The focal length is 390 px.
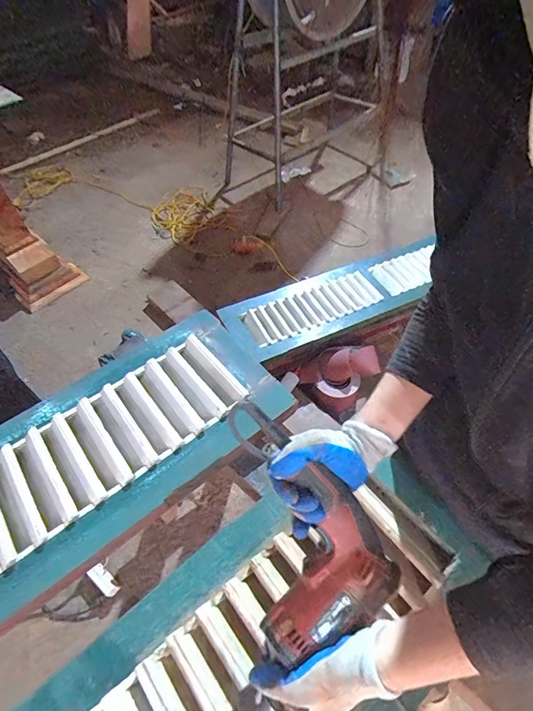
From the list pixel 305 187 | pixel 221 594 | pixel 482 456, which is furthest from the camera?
pixel 305 187

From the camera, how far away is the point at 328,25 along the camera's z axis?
5.851 feet

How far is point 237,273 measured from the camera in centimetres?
218.4

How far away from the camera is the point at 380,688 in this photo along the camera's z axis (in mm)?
325

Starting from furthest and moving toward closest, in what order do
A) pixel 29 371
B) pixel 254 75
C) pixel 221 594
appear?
pixel 254 75 → pixel 29 371 → pixel 221 594

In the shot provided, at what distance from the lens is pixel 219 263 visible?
216.1 centimetres

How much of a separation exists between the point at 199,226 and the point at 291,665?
2080 millimetres

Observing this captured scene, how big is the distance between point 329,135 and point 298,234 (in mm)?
768

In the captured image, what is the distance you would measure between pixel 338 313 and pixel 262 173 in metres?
1.42

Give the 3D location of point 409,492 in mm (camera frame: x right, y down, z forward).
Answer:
(202, 195, 552)

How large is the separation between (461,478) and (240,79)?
2.18 metres

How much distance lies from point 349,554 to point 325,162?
2465mm

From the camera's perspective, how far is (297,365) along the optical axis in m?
1.45

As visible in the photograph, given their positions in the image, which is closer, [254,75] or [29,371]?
[29,371]

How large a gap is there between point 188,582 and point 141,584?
81.2cm

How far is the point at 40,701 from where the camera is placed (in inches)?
16.88

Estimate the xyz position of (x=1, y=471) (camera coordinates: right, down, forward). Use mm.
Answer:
(-404, 176, 594)

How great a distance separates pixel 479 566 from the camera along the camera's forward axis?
0.48 m

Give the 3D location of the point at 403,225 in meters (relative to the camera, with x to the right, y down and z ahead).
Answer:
(0.747, -0.708, 2.129)

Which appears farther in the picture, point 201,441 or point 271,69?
point 271,69

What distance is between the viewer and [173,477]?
569 mm

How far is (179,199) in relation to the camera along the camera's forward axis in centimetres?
232.5

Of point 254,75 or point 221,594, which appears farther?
point 254,75
